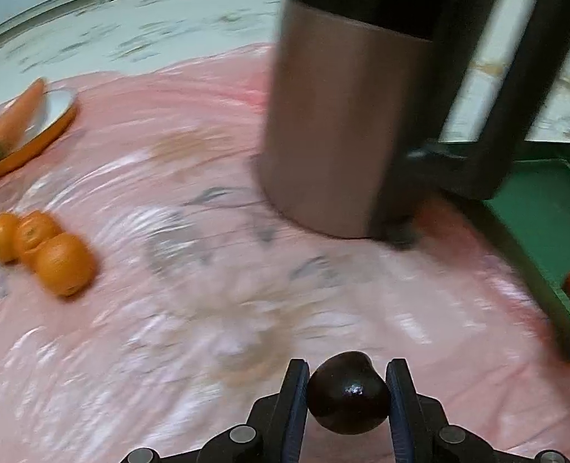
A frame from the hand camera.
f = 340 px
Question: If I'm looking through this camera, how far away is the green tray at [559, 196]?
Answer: 31 cm, roughly.

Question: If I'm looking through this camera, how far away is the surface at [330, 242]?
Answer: 24 cm, roughly.

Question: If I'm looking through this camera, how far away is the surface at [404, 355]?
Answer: 17 cm, roughly.

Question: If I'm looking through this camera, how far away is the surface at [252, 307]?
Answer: 19 cm, roughly.

